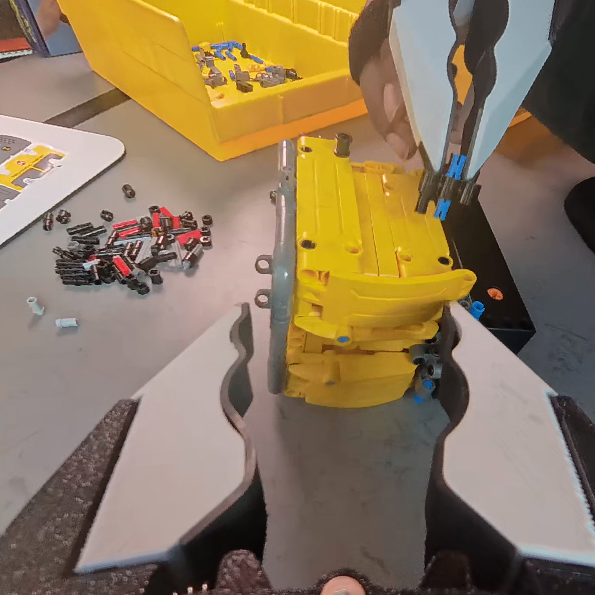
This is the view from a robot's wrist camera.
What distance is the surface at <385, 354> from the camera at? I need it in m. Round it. 0.17
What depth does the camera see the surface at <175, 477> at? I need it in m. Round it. 0.07
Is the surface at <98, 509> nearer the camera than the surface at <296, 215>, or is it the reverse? surface at <98, 509>
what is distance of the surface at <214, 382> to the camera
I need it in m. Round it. 0.10
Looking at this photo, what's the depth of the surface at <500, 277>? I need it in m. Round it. 0.17
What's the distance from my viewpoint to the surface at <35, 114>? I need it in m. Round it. 0.45
